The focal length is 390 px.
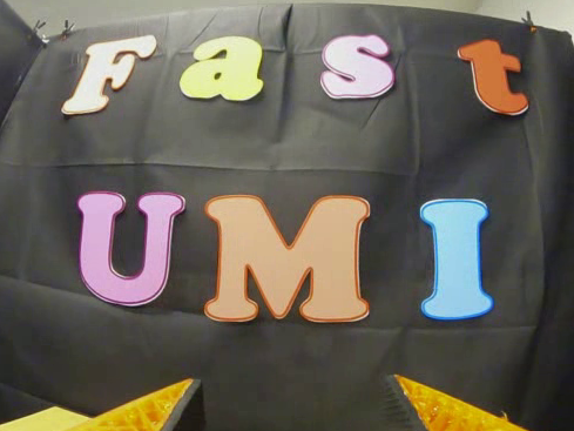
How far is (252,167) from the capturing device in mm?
898

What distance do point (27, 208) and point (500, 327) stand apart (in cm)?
128.2

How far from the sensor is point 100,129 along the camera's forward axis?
1.004m

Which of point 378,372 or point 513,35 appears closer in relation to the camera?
point 378,372

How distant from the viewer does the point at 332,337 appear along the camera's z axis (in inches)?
29.92

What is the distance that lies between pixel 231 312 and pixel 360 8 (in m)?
1.063

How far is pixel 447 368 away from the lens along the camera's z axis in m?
0.706

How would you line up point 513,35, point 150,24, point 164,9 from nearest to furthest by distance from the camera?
point 513,35 < point 150,24 < point 164,9

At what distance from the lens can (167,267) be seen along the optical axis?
33.37 inches

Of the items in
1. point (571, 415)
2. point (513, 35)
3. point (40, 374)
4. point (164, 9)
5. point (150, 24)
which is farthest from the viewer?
point (164, 9)

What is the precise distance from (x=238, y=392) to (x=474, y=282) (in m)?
0.579

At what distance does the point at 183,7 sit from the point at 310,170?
2102 mm

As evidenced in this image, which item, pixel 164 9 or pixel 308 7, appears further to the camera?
pixel 164 9

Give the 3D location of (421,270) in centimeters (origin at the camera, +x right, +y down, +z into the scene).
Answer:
(28.8, 12.9, 78.1)

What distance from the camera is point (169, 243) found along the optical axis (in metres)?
0.863

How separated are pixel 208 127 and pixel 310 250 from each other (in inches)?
17.64

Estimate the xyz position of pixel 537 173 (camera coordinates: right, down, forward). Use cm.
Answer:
(62.7, -13.3, 82.5)

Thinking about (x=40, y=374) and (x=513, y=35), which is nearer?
(x=40, y=374)

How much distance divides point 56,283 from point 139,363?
1.093 ft

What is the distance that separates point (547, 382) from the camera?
0.669 m

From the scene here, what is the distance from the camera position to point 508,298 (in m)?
0.738

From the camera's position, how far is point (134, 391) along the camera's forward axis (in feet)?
2.511

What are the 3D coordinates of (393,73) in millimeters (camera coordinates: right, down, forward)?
(284, -436, 949)
